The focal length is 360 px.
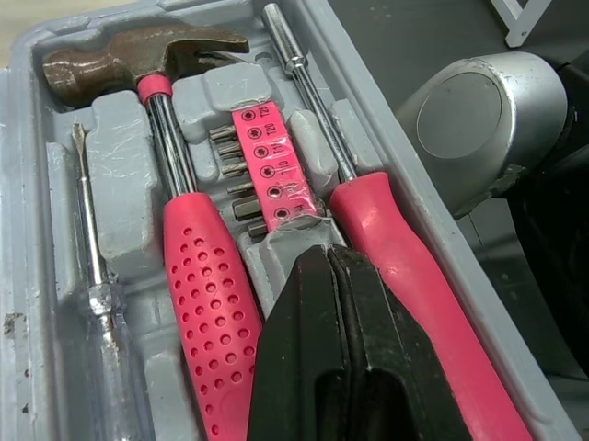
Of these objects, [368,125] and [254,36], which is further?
[254,36]

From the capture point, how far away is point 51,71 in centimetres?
12.3

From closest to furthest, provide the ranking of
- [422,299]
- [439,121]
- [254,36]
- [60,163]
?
[422,299] < [60,163] < [254,36] < [439,121]

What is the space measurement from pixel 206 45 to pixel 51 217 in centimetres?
8.1

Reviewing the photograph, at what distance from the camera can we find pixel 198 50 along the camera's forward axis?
137 mm

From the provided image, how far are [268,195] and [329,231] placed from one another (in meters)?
0.02

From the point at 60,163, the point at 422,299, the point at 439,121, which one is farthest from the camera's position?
the point at 439,121

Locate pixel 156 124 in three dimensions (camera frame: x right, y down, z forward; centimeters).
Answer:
(-4.6, -3.2, 12.0)

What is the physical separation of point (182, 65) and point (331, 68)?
0.06 m

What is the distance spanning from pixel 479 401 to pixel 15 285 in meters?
0.11

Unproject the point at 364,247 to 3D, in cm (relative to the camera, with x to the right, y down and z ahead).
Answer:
(1.8, 0.7, 9.7)

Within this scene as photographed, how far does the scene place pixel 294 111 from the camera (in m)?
0.13

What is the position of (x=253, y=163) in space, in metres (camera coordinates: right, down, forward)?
(-0.013, -0.018, 0.112)

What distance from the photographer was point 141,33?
13.3cm

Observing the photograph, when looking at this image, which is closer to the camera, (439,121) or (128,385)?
(128,385)

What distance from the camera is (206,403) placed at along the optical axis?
0.09 m

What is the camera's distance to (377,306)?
0.07m

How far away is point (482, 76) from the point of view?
0.21m

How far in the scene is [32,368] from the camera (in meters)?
0.08

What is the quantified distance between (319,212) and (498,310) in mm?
53

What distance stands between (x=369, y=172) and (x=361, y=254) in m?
0.04

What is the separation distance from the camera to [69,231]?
0.10 m

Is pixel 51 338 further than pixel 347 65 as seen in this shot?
No
